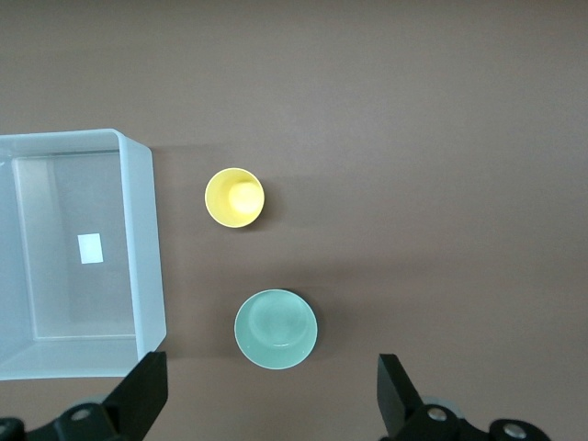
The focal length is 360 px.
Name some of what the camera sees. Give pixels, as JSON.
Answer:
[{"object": "clear bin", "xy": [152, 239]}]

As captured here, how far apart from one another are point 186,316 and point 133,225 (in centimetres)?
17.9

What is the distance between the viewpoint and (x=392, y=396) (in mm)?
124

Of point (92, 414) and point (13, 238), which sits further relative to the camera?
point (13, 238)

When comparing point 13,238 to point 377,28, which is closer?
point 377,28

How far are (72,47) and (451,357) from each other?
29.37 inches

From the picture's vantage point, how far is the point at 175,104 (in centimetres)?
53.1

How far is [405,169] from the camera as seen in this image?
1.720 feet

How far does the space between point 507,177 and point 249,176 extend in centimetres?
37.6

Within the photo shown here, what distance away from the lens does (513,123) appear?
51.1 cm

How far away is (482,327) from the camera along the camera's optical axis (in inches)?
21.26

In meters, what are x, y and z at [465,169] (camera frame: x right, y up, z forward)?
(0.247, 0.081, 0.520)

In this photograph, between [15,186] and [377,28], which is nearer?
[377,28]

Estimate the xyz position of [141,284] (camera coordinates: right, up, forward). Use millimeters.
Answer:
(-210, -81, 482)

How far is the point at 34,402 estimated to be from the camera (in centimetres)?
58.6

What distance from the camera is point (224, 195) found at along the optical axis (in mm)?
524

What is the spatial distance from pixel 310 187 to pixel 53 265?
0.427m

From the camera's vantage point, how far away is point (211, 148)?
0.535 m
